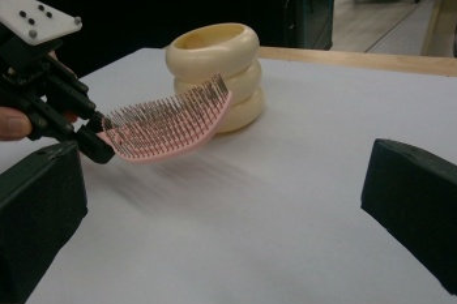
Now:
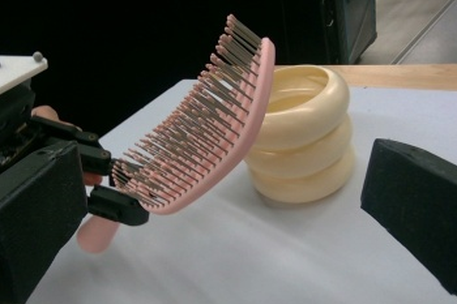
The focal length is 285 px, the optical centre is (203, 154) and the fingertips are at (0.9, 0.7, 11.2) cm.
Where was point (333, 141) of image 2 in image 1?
[244, 80]
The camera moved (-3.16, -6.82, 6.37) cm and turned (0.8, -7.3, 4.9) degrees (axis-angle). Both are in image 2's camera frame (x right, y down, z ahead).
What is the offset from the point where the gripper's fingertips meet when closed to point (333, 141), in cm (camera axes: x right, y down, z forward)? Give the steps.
Same point in image 1: (244, 80)
Lens distortion: small
Corrected for the turn = (244, 80) rotated by (-0.8, 7.3, -4.9) degrees = (275, 78)
Parallax in y = 78 − 141 = -63 px
Pixels from centre = 78 − 154 = -76 px
Depth = (focal length × move down − pixels from centre × move ahead) ÷ parallax = (285 × (-6.82) − (-76) × 6.37) ÷ (-63) = (-1943.7 − (-484.12)) ÷ (-63) = -1459.58 ÷ (-63) = 23.2 cm
Right of the camera = (x − centre x) × depth ÷ focal length = (333 − 203) × 23.2 ÷ 285 = 10.6 cm
Down from the camera = (y − centre y) × depth ÷ focal length = (141 − 154) × 23.2 ÷ 285 = -1.1 cm
From the fingertips = (right, down, depth) − fingertips = (10.6, -1.1, 23.2) − (0.9, 0.7, 11.2) = (9.7, -1.8, 12.0) cm
Would the fingertips close on that exact spot? no
